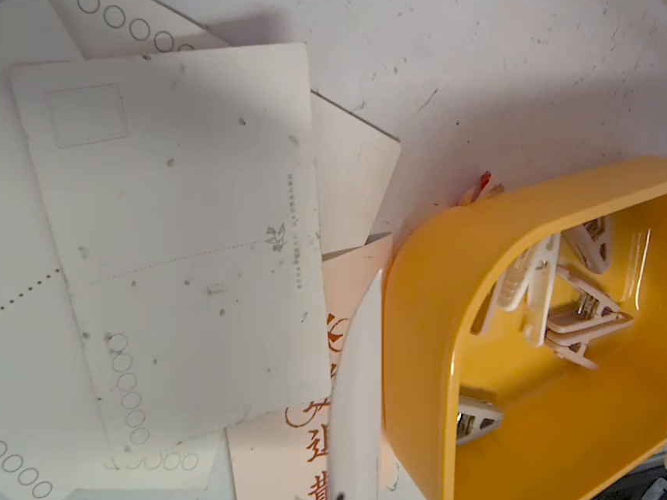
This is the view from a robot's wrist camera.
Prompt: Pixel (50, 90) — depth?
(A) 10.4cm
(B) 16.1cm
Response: B

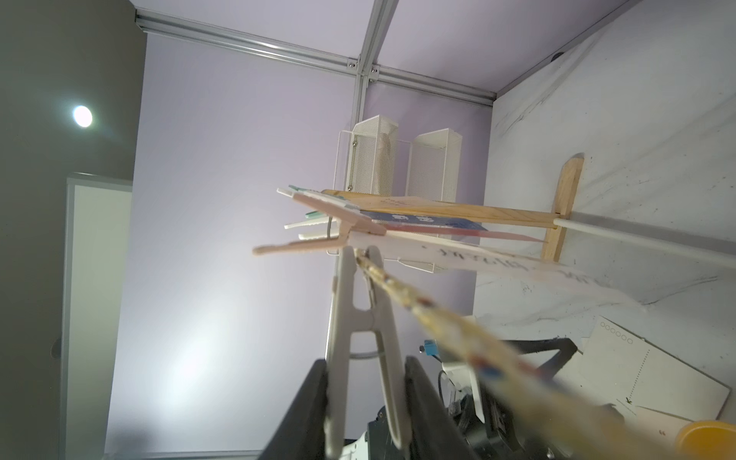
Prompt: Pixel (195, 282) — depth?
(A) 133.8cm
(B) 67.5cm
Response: B

